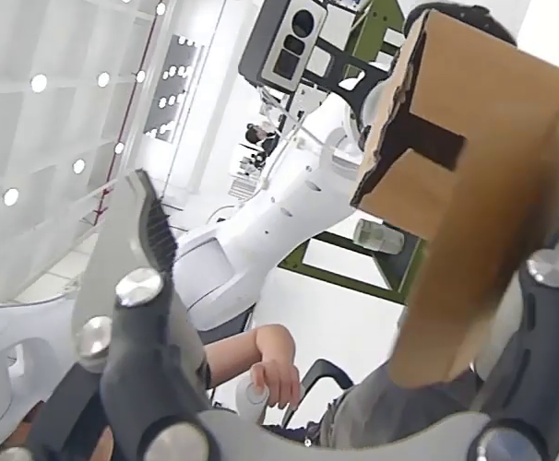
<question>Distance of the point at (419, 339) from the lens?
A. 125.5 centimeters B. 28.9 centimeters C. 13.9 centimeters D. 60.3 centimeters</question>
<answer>C.</answer>
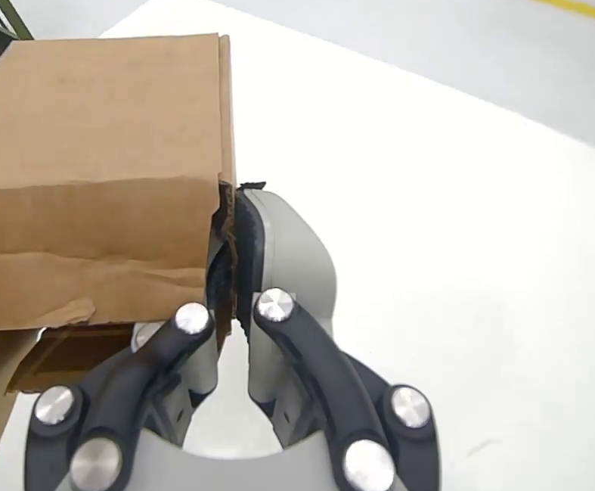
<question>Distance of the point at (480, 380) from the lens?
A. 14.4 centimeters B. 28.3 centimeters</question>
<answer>B.</answer>
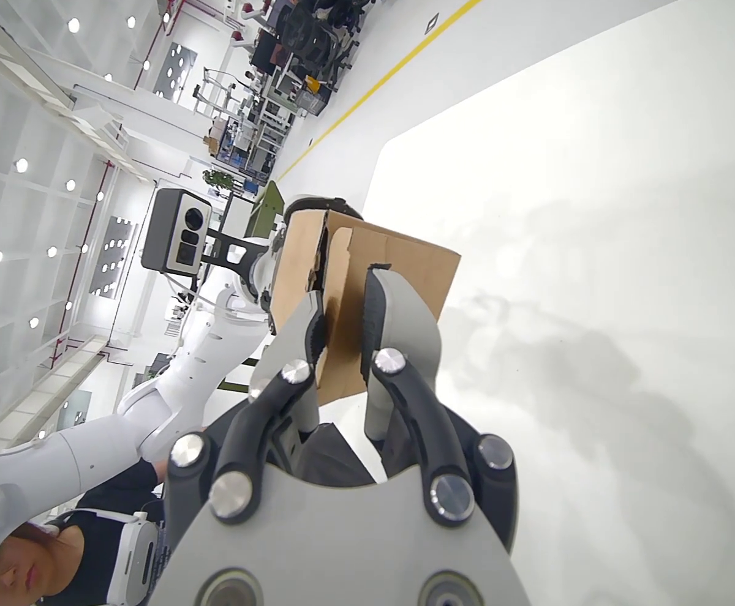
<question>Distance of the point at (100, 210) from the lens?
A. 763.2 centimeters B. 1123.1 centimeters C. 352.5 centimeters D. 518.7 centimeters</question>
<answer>D.</answer>
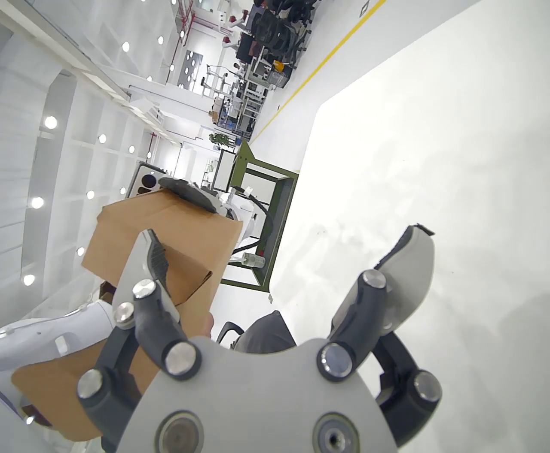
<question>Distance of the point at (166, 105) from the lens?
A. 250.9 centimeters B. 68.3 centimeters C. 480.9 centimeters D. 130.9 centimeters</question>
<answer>C.</answer>
